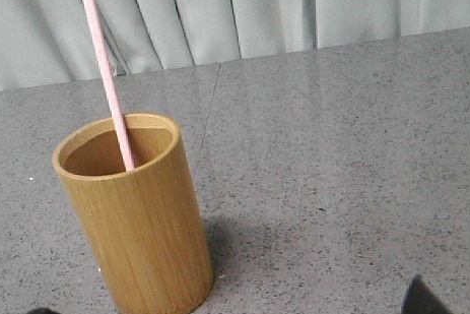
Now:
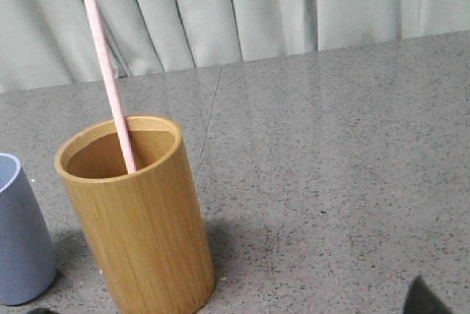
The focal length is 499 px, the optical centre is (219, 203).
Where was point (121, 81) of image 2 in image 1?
[119, 79]
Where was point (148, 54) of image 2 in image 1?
[147, 52]
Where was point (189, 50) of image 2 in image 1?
[188, 48]
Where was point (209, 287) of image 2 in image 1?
[207, 284]
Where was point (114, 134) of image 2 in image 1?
[112, 132]
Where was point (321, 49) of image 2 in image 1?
[320, 46]
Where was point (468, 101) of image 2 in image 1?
[467, 98]
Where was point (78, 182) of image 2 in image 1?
[76, 180]
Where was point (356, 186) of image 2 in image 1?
[355, 183]
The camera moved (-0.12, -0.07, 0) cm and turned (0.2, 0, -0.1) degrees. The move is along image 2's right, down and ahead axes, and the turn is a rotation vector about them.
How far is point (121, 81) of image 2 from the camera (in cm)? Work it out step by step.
Same point in image 1: (119, 79)
Lens distortion: small
With the camera's turn undone = (119, 79) rotated by (-0.2, 0, 0.1) degrees = (119, 81)
Shift in x = 119 − 121 = -2 px, too small to triangulate
Depth by eye ≈ 75.1 cm
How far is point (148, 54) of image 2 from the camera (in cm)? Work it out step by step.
Same point in image 1: (147, 52)
Lens distortion: small
With the camera's turn undone = (147, 52) rotated by (-0.2, 0, 0.1) degrees = (147, 54)
Shift in x = 147 − 148 = -1 px, too small to triangulate
Depth by eye ≈ 73.8 cm
